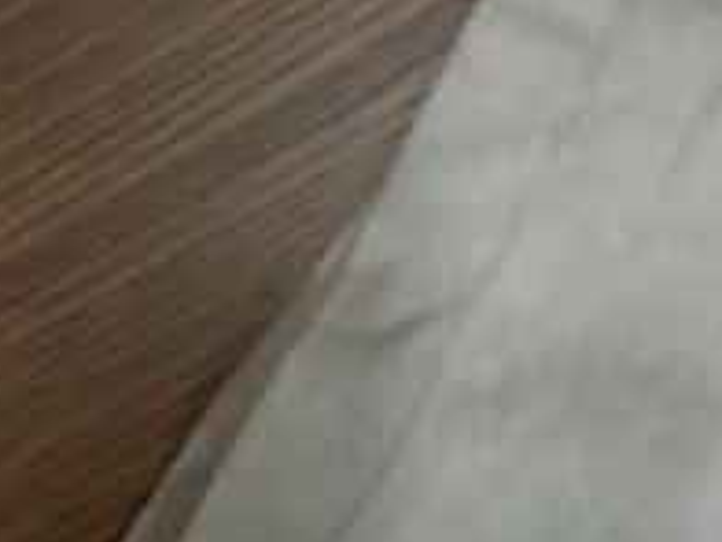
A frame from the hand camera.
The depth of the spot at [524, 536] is 24.3 centimeters.
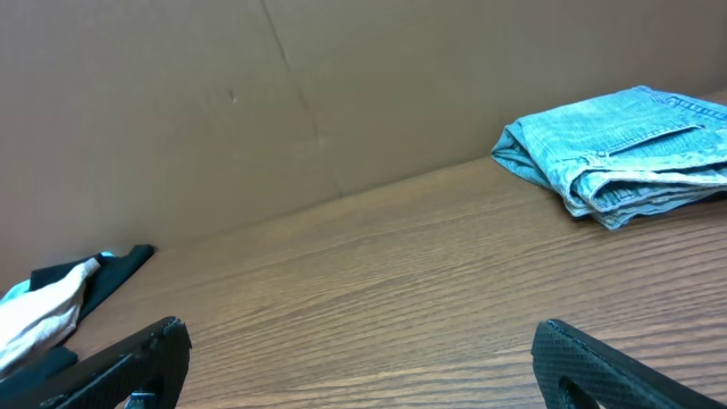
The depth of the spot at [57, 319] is 53.0 centimeters.
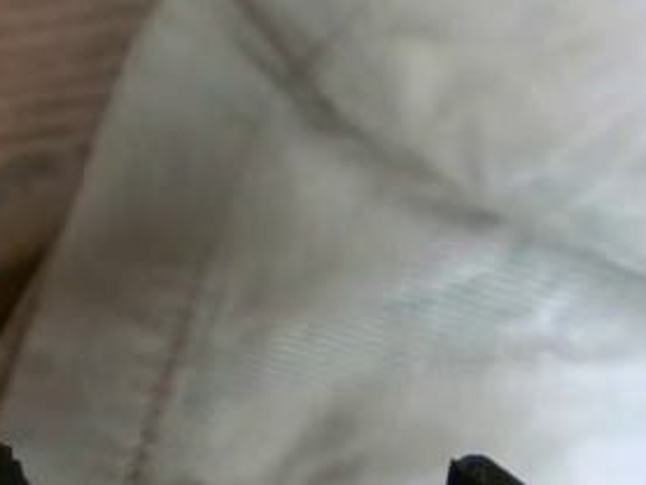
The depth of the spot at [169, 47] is 15.0 centimeters.
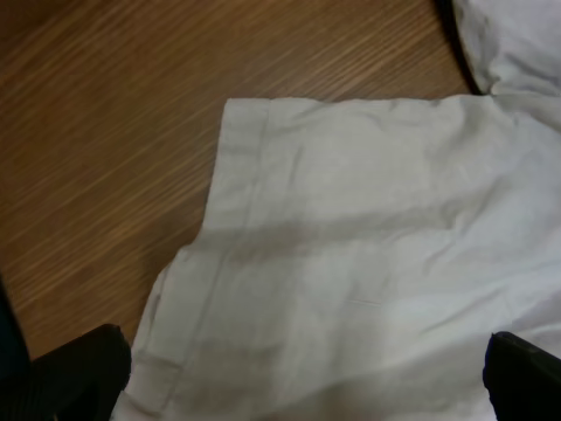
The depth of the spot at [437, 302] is 24.7 centimeters.
